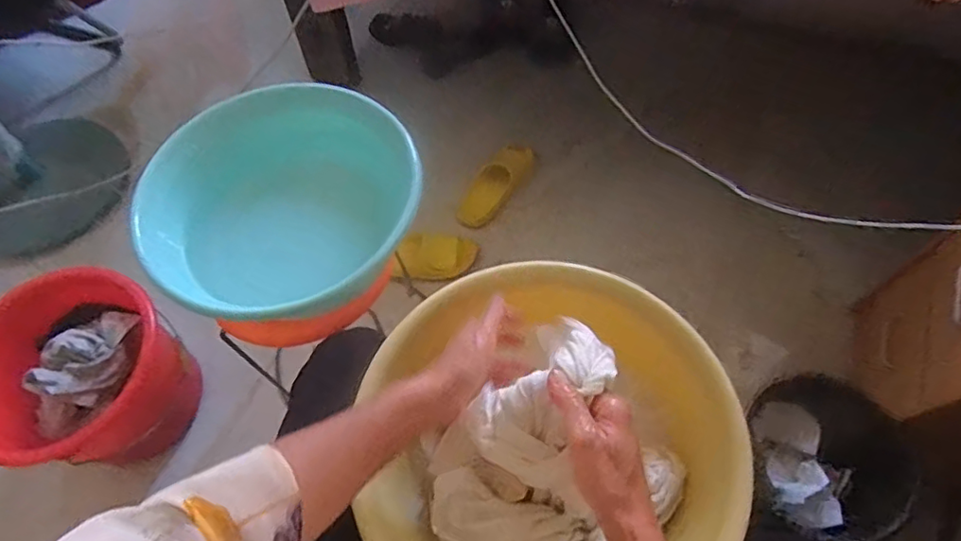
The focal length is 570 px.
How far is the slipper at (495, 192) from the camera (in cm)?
139.9
